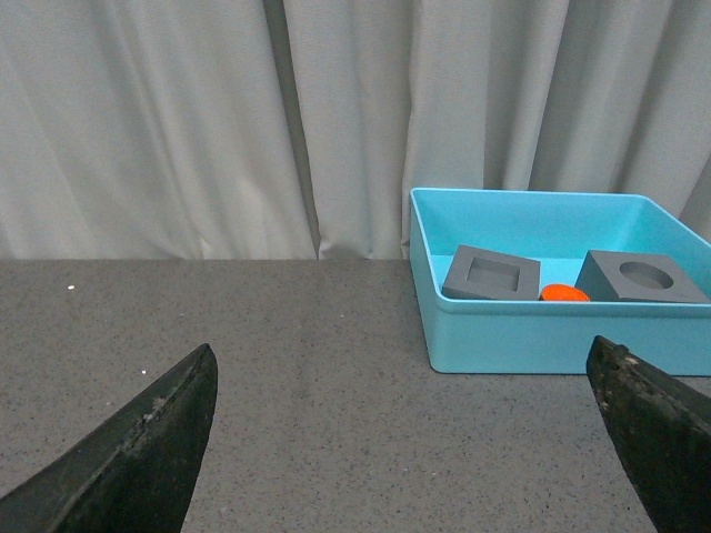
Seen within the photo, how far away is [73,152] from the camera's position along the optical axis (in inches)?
20.51

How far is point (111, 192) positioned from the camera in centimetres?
55.3

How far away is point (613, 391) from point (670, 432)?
0.01 m

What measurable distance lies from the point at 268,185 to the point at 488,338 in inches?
13.02

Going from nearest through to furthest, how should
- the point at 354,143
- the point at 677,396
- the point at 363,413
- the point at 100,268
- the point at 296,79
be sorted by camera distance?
the point at 677,396, the point at 363,413, the point at 296,79, the point at 354,143, the point at 100,268

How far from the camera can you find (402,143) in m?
0.56

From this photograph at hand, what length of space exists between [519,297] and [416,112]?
241 mm

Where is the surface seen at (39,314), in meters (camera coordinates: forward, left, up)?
(0.518, 0.372, -0.049)

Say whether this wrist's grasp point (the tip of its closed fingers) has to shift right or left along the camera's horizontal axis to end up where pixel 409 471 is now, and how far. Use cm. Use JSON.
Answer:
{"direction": "right", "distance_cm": 3.5}

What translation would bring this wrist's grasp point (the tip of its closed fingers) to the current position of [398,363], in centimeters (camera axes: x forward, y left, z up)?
(36.5, -3.5, -7.6)

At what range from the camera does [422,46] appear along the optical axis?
1.529 feet

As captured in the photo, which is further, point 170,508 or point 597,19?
point 597,19

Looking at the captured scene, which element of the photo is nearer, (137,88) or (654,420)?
(654,420)

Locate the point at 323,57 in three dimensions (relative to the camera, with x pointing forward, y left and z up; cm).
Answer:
(46.3, 3.3, 22.7)

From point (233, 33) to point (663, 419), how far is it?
1.667ft

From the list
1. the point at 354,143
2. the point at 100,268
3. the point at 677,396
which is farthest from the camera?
the point at 100,268

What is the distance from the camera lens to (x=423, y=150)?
544mm

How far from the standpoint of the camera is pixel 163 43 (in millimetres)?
476

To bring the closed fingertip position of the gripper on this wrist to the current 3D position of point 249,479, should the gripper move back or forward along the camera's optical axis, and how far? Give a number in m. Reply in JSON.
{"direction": "forward", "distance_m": 0.255}

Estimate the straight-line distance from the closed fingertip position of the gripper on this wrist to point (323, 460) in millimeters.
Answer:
306

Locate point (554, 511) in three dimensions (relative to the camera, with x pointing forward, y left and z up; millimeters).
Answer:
(339, -154, -184)

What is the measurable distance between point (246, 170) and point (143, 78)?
150 mm

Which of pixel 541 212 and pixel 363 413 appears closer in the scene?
pixel 363 413

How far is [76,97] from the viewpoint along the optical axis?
488 millimetres

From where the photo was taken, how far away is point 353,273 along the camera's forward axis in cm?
60.5

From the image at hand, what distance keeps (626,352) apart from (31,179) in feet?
2.17

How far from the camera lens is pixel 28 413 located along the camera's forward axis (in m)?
0.40
